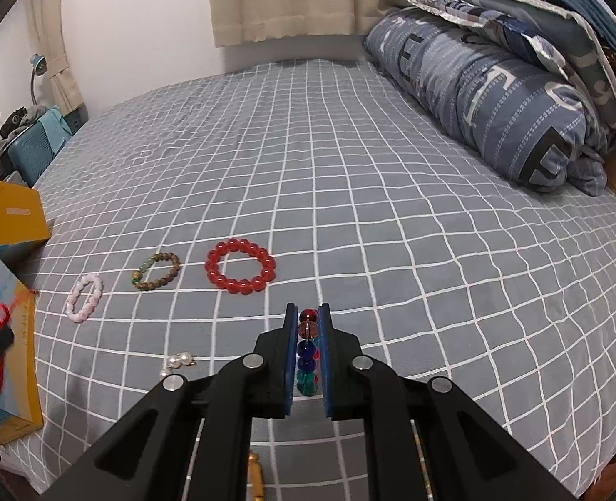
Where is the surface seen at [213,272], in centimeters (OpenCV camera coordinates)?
(-9.7, 2.3, 25.1)

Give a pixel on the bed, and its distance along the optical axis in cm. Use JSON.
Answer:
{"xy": [345, 165], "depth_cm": 39.2}

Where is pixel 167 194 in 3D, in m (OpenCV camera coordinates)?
(-0.237, -0.094, 0.380)

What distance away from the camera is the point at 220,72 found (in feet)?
2.787

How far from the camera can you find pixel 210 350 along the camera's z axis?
0.660 ft

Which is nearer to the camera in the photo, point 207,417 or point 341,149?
point 207,417

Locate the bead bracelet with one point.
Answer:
(306, 352)

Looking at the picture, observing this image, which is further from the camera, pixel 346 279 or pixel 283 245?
pixel 283 245

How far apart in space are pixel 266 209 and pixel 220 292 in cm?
13.0

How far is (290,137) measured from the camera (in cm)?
49.2

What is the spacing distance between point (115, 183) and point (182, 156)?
0.174 meters

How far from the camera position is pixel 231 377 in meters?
0.064

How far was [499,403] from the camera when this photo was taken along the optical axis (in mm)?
142

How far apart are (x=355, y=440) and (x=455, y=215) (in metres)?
0.272

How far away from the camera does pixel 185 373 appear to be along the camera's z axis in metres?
0.186

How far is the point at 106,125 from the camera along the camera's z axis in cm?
72.8

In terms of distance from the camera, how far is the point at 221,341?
20.7 cm

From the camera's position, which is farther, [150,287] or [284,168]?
[284,168]

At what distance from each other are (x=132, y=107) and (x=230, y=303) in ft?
3.568
